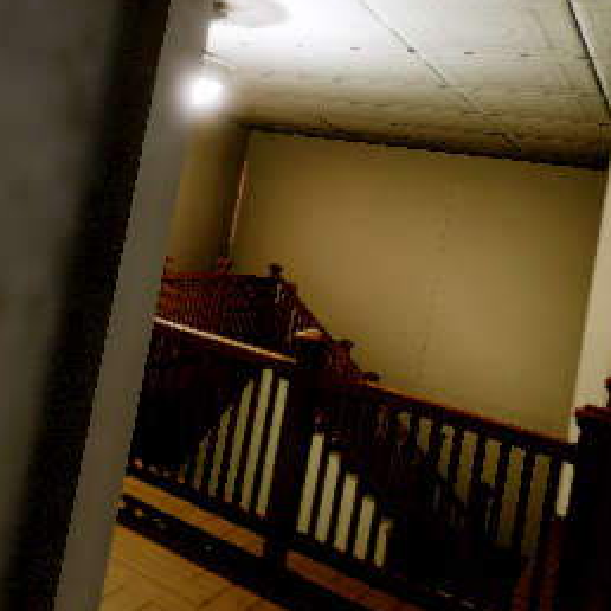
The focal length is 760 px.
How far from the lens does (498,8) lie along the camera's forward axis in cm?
371

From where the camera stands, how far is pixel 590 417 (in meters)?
3.22

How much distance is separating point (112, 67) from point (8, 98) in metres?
0.27

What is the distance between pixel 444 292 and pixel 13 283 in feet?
28.3

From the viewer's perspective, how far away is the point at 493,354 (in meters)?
9.43

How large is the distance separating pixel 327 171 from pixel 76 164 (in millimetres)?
8993

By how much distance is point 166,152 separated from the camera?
146 cm

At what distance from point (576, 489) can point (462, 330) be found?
6.34 m

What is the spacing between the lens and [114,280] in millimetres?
1418

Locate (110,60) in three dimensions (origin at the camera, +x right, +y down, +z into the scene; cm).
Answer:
(-37, -47, 135)

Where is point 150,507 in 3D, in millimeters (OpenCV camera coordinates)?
(-832, 1009, 4104)

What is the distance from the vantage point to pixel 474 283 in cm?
948

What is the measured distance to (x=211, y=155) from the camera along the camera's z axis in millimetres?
9833

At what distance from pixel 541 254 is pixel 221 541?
6.30 metres

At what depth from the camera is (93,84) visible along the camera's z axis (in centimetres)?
132

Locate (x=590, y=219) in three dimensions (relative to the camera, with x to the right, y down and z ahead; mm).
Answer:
(3068, -1052, 8971)

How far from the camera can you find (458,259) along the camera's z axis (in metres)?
9.54

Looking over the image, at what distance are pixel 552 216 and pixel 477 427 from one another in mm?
6239
